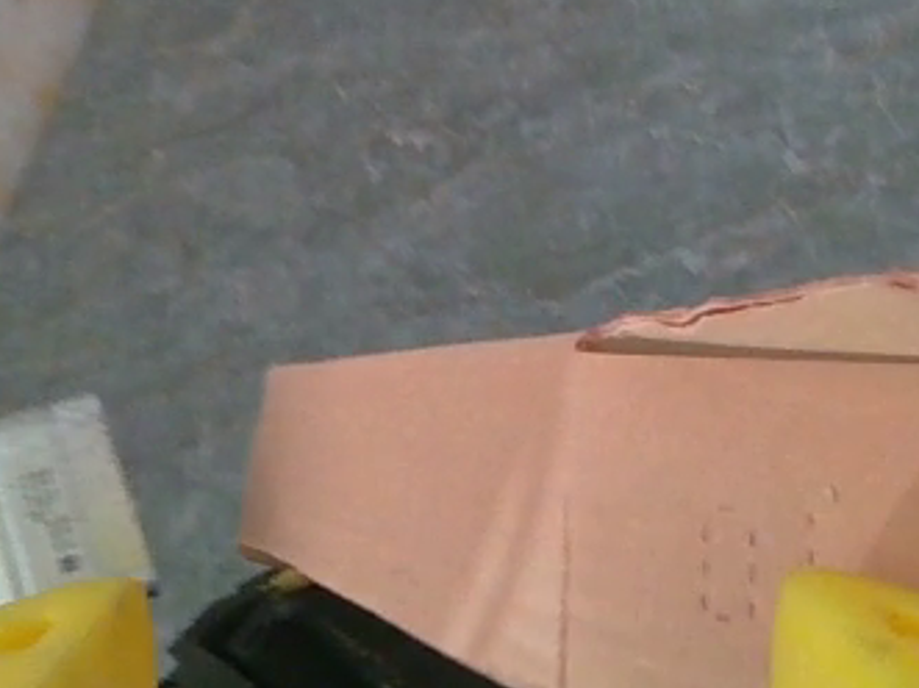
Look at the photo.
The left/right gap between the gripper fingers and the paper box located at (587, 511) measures 14 millimeters right.
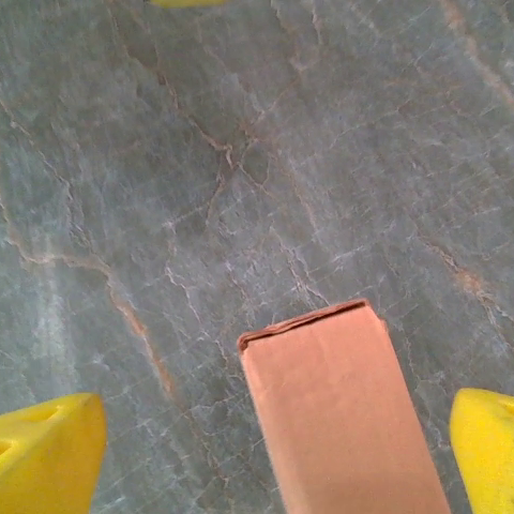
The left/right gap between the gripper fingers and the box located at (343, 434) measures 18 millimeters right.
